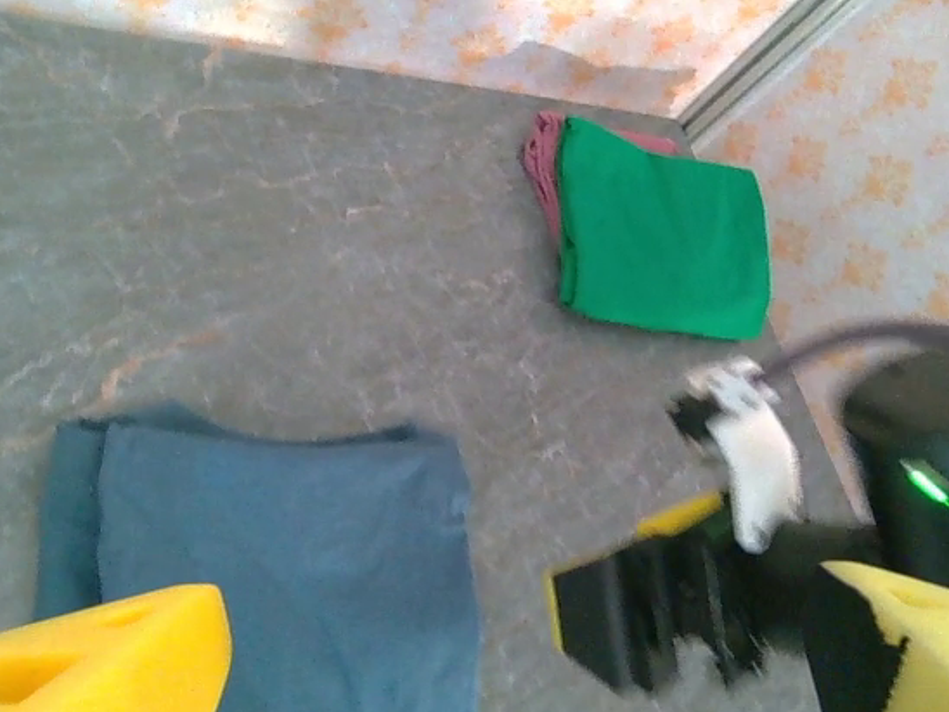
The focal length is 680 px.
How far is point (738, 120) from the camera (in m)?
0.84
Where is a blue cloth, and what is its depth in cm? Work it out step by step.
Location: (333, 550)
Opposite edges: (38, 583), (471, 583)
Apparent size = 471 - 38 = 433 px
Physical size ~ 23.0 cm
Depth = focal length * physical size / apparent size = 680 * 23.0 / 433 = 36.1 cm
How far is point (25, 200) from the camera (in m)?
0.41
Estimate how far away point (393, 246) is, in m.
0.54
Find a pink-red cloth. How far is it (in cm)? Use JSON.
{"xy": [541, 146], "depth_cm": 64.8}
